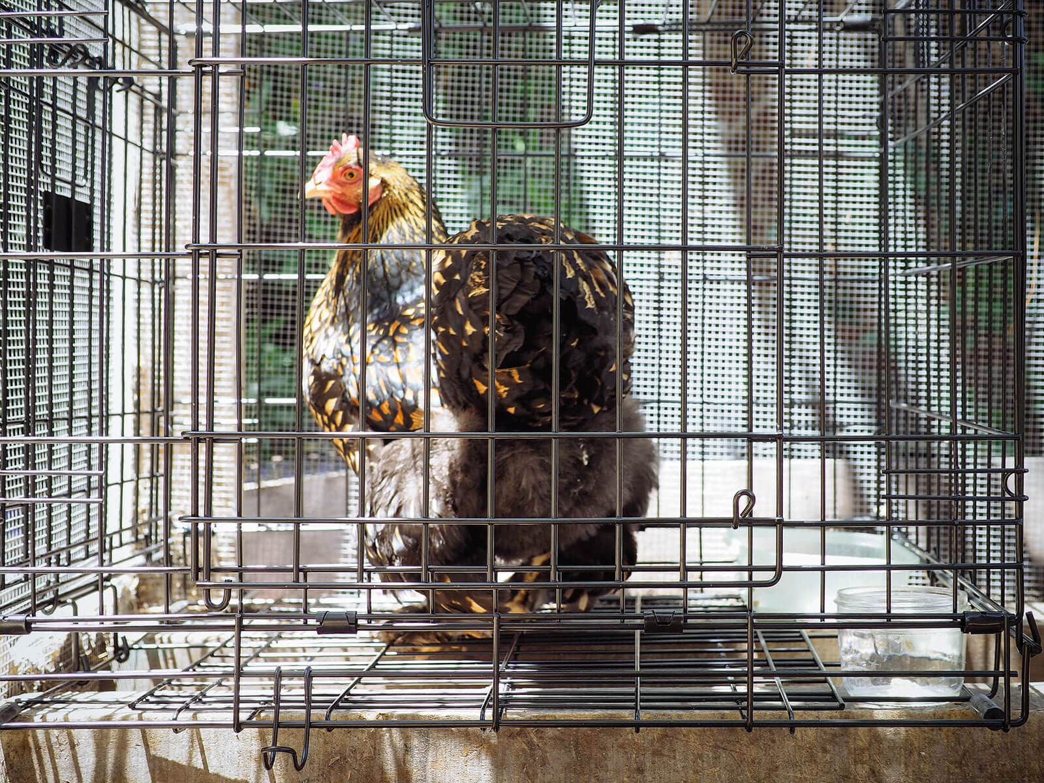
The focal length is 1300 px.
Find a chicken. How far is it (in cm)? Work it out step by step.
Pixel: (472, 383)
Endpoints: (355, 137), (581, 609)
Size in the image = √((581 - 355)² + (609 - 137)²) = 523 px
True size ≈ 40.9 cm
Depth = focal length × true size / size in the image = 1300 × 40.9 / 523 = 101.7 cm
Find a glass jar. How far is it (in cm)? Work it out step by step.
Pixel: (901, 644)
Endpoints: (838, 629), (964, 663)
Size in the image = √((964 - 838)² + (663 - 629)²) = 131 px
True size ≈ 9.0 cm
Depth = focal length × true size / size in the image = 1300 × 9.0 / 131 = 89.3 cm
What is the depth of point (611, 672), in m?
0.925
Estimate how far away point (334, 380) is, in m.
1.145
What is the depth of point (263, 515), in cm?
141.5
